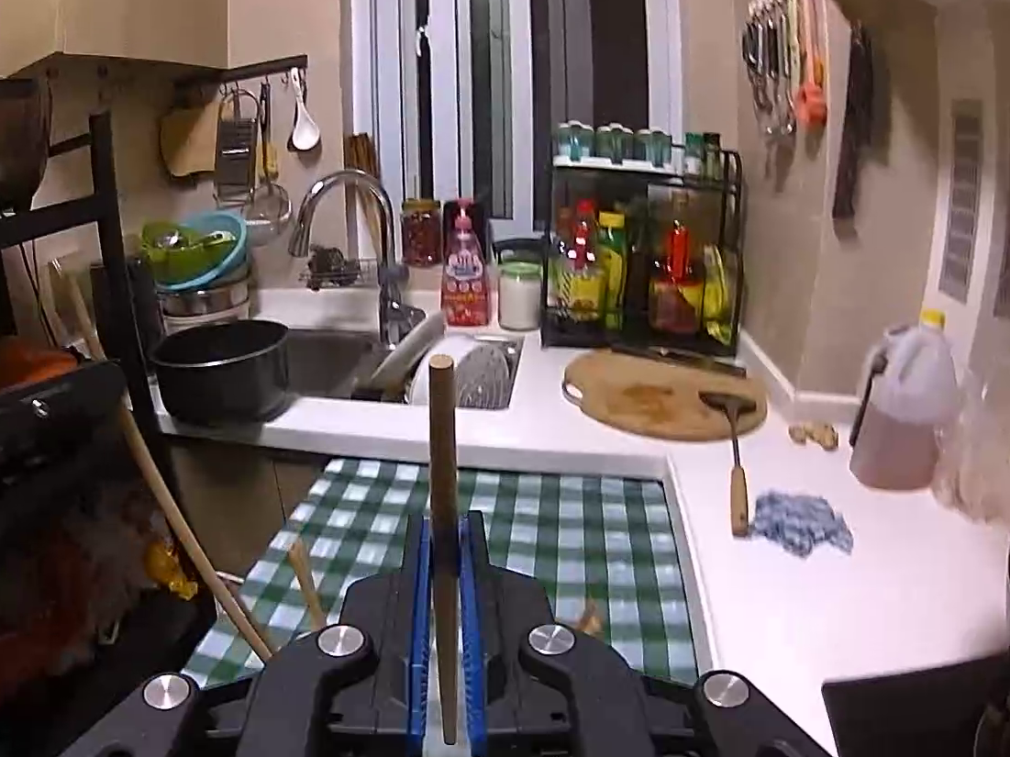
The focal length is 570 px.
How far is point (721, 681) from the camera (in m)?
0.067
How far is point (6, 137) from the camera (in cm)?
49.8
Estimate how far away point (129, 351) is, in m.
0.794
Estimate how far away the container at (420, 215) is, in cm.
132.4
